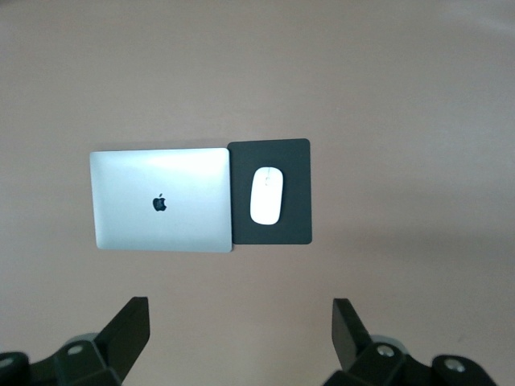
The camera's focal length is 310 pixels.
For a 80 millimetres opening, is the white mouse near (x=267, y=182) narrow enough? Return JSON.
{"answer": true}
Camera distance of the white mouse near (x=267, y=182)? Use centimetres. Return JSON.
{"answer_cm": 60}
